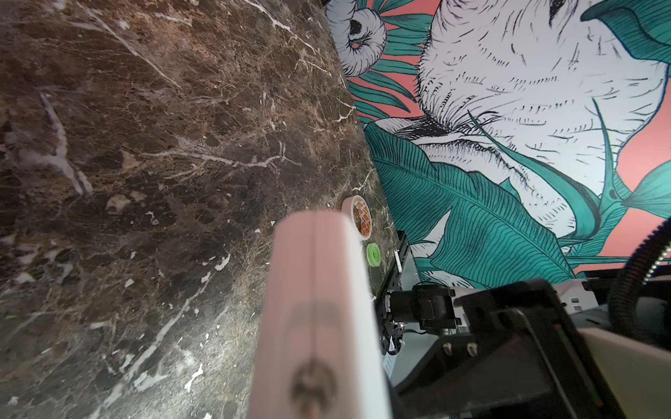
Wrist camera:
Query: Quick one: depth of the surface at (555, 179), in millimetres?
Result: 586 millimetres.
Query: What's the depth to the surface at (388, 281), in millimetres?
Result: 582 millimetres.
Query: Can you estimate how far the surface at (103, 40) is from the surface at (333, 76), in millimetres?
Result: 484 millimetres.
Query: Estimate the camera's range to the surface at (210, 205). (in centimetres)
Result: 25.2 centimetres.
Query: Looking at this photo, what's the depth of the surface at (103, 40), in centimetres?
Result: 20.4 centimetres.
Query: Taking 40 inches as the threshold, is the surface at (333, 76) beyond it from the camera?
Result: No.
